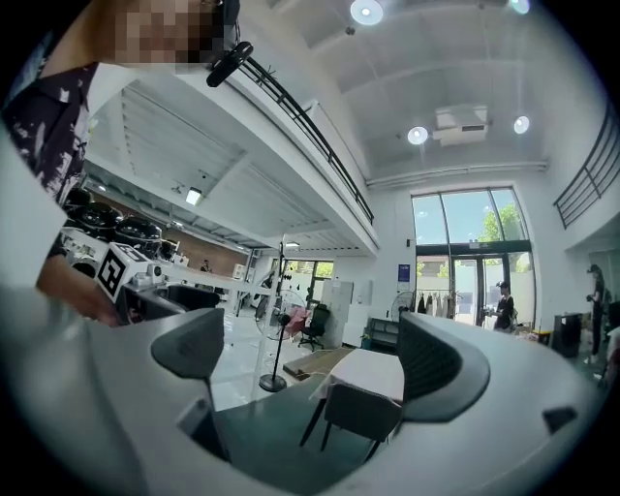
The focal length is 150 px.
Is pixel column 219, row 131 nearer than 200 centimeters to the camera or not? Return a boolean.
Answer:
true
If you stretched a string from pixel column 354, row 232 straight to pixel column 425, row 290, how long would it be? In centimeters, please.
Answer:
approximately 245.2 centimeters
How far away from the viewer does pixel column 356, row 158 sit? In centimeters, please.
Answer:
approximately 392.7 centimeters
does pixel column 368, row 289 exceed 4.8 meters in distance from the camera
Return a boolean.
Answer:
false
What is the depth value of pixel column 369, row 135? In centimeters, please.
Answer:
approximately 348.6 centimeters
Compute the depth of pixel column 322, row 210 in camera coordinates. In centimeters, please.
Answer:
approximately 218.5 centimeters
